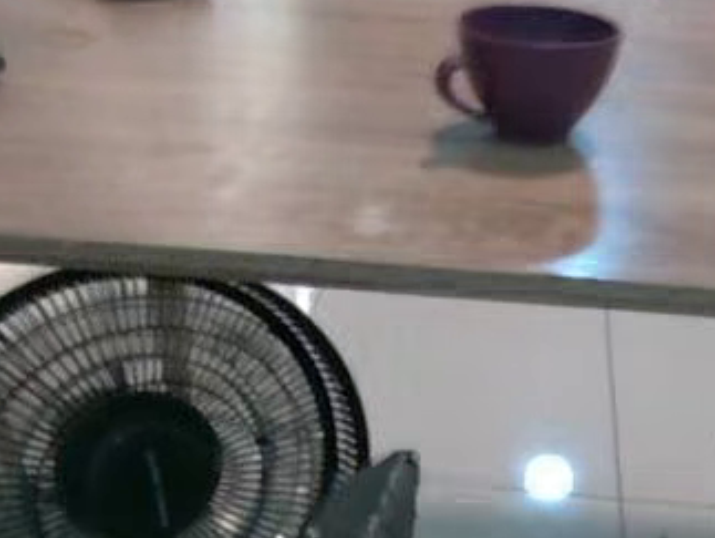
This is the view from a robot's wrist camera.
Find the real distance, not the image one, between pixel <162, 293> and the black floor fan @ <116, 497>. 14.9 centimeters or so.
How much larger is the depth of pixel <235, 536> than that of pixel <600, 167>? Around 11.1 centimeters, I think.
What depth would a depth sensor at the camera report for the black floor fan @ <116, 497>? Its depth is about 66.5 centimeters.
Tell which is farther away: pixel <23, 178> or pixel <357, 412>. Pixel <357, 412>, by depth.
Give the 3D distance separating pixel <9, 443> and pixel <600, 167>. It comes to 44.3 centimeters.
